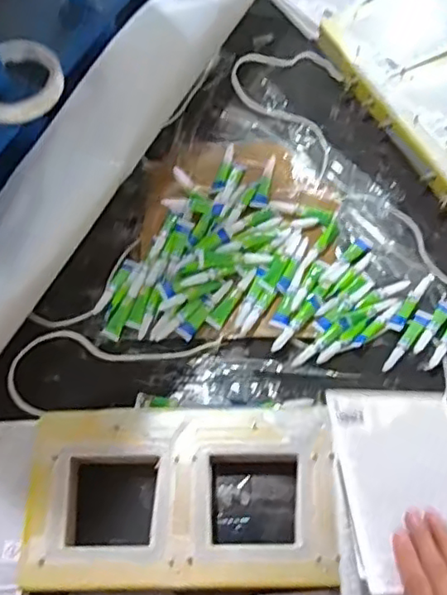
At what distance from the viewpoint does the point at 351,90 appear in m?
0.84

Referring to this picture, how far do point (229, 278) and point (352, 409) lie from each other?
9.80 inches

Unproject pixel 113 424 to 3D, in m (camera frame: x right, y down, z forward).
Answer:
(-0.109, 0.128, 0.611)

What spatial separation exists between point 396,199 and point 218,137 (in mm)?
244

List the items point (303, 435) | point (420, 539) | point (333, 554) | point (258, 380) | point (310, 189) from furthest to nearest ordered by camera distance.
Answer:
1. point (310, 189)
2. point (258, 380)
3. point (303, 435)
4. point (333, 554)
5. point (420, 539)

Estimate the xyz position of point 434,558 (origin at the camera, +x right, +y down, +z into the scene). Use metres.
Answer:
(0.147, 0.182, 0.400)

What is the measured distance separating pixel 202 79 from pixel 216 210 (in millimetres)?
210

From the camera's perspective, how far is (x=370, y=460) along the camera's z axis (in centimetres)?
47.7

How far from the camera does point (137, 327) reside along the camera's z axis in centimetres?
69.4

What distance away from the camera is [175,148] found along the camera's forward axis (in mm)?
822

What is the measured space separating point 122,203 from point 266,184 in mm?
178

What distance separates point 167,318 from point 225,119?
0.993 feet

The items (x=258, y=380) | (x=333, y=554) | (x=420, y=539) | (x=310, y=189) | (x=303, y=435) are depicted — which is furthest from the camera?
(x=310, y=189)

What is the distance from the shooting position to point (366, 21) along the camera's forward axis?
34.56 inches

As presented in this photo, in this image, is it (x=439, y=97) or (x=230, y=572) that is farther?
(x=439, y=97)

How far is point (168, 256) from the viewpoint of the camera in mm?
726

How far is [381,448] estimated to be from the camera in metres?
0.48

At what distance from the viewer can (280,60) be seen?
0.89m

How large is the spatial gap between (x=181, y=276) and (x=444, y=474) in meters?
0.36

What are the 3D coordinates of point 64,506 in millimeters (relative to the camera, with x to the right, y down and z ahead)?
(-151, 200, 577)

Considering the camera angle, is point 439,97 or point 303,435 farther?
point 439,97

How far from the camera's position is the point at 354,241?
733mm

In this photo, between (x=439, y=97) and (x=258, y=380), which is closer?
(x=258, y=380)
